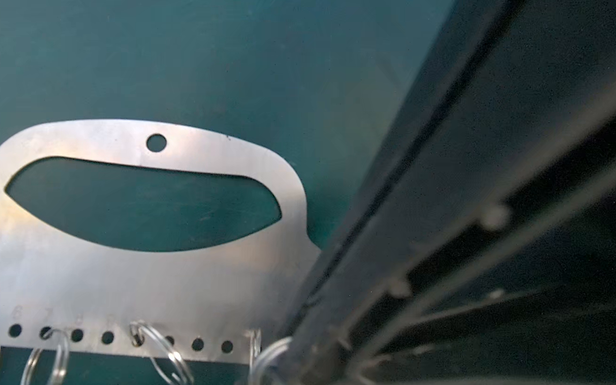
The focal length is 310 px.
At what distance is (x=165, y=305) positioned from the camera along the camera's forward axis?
0.10 meters

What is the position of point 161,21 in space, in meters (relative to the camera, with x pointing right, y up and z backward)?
(-0.067, 0.072, -0.137)

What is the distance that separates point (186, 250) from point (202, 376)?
0.04m

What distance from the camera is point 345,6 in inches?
6.58

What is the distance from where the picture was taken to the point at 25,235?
0.311 ft

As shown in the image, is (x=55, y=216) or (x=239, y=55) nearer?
(x=55, y=216)

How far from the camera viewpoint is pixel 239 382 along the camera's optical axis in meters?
0.09

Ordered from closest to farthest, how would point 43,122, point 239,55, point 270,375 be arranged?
point 270,375
point 43,122
point 239,55

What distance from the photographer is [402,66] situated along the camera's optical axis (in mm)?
164

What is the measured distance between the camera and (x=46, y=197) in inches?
3.96

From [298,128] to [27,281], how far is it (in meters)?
0.12

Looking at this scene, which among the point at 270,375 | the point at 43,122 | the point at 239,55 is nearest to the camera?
the point at 270,375

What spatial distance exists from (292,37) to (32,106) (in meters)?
0.12

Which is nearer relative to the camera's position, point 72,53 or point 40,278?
point 40,278

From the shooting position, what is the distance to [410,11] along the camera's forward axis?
17.7 cm

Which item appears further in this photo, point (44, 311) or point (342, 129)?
point (342, 129)

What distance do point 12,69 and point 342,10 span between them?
5.92 inches

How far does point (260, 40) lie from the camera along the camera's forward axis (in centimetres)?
14.8

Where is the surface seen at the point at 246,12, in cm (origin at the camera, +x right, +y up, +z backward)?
(-3.1, 7.9, -15.1)

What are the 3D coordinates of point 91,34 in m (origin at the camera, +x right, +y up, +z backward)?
(-0.095, 0.065, -0.126)

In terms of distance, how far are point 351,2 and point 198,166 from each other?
0.11m

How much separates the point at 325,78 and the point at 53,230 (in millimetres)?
126

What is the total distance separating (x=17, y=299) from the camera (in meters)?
0.09
